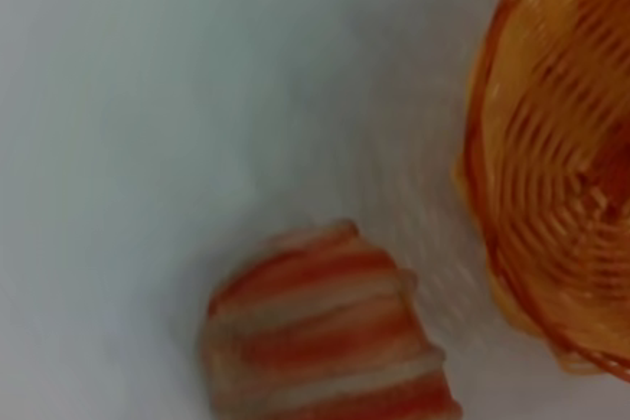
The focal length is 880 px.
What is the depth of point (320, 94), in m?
0.27
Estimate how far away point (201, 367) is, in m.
0.24
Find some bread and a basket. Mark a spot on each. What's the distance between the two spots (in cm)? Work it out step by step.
Bread: pixel (339, 386), depth ≈ 21.4 cm
Basket: pixel (599, 139), depth ≈ 27.4 cm
Difference across the image ≈ 10.8 cm
Depth difference = 27.4 − 21.4 = 6.0 cm
Total distance = √(difference across the image² + depth difference²) = √(10.8² + 6.0²) = 12.4 cm
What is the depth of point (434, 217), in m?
0.27
